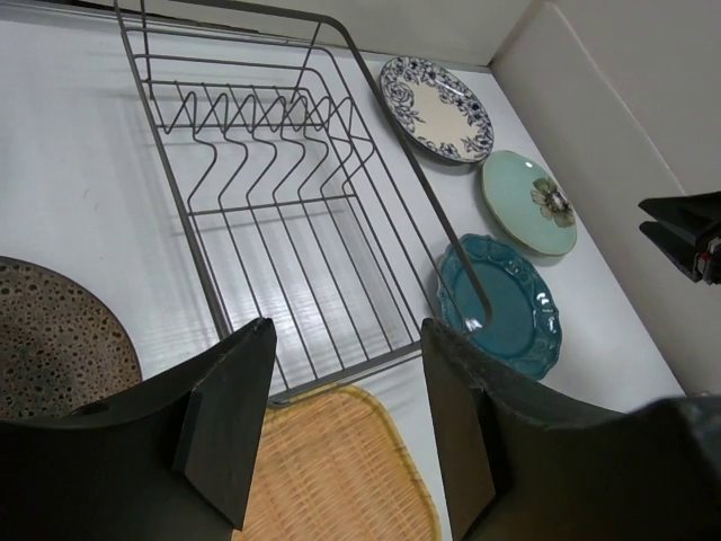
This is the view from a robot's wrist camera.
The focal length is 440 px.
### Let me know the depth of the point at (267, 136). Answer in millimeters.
540 mm

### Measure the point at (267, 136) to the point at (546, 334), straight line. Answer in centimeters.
44.4 cm

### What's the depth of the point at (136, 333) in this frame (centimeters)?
37.7 cm

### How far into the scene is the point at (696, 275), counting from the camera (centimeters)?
47.3 cm

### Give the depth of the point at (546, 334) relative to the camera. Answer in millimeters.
591 mm

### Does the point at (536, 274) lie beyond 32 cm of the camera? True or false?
true

